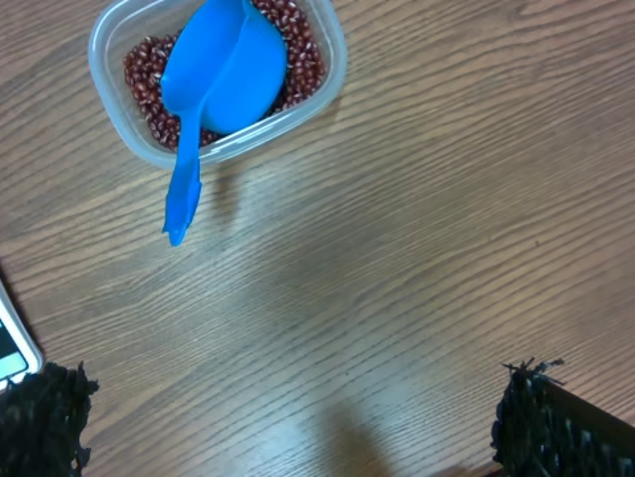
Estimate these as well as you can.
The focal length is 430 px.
Query: how far between the surface at (623,379) and the surface at (471,330)
A rough figure will do.
Result: 6 in
Query: Estimate the camera's range to the surface at (69,285). A rough figure will do.
Result: 14 in
Query: Let me know the depth of the surface at (623,379). A rough figure will do.
Result: 16 in
Query: Say how far the surface at (69,285) is from the surface at (480,319). A rough figure will do.
Result: 14 in
Query: Checking: how far is the surface at (471,330) from my camera right now? A rough figure will do.
Result: 15 in
Query: Work out which of the surface at (357,121) and the surface at (97,57) is closer to the camera.
Result: The surface at (97,57)
Query: Please determine how far apart the surface at (97,57) and the surface at (357,121) are. A rough figure will do.
Result: 8 in
